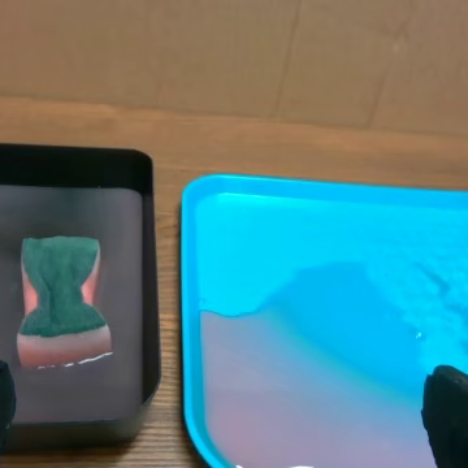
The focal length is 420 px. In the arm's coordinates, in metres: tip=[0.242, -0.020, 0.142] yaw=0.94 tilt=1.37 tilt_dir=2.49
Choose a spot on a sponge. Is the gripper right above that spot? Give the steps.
Sponge: pixel (64, 337)
Going straight down, the gripper lands: below the image
Error right in the image ≈ -0.074 m
Error up in the image ≈ 0.103 m
Image right, in the arm's axes = (cos(yaw), sin(yaw)) = (cos(0.94), sin(0.94)) = (0.590, 0.808)
Image up, in the arm's axes = (-sin(yaw), cos(yaw)) = (-0.808, 0.590)
Move = error right × image right + error up × image up = -0.074 × (0.590, 0.808) + 0.103 × (-0.808, 0.590) = (-0.127, 0.001) m
Goal = tip + move = (0.242, -0.020) + (-0.127, 0.001) = (0.115, -0.019) m
Distance to move = √((-0.127)² + 0.001²) = 0.127 m
Lined up (within 0.02 m)? 0.127 ≥ 0.02, so no
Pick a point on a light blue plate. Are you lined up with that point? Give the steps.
Light blue plate: pixel (466, 261)
Going straight down, the gripper lands: below the image
Error right in the image ≈ 0.254 m
Error up in the image ≈ 0.245 m
Image right, in the arm's axes = (cos(yaw), sin(yaw)) = (cos(0.94), sin(0.94)) = (0.590, 0.808)
Image up, in the arm's axes = (-sin(yaw), cos(yaw)) = (-0.808, 0.590)
Move = error right × image right + error up × image up = 0.254 × (0.590, 0.808) + 0.245 × (-0.808, 0.590) = (-0.048, 0.350) m
Goal = tip + move = (0.242, -0.020) + (-0.048, 0.350) = (0.194, 0.330) m
Distance to move = √((-0.048)² + 0.350²) = 0.353 m
Lined up (within 0.02 m)? 0.353 ≥ 0.02, so no
